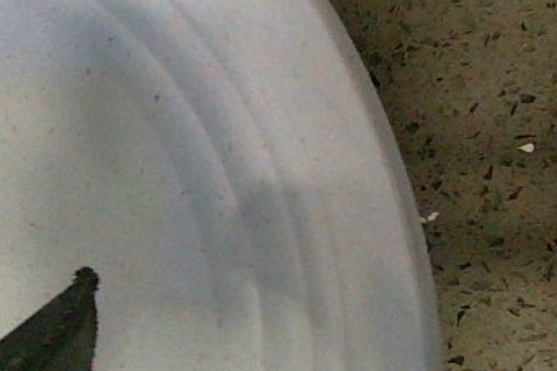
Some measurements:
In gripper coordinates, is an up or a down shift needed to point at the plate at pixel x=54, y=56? Go up.
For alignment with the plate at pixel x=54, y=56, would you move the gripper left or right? Left, as far as I can tell.
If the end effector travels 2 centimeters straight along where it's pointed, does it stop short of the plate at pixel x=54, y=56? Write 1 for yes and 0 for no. 1
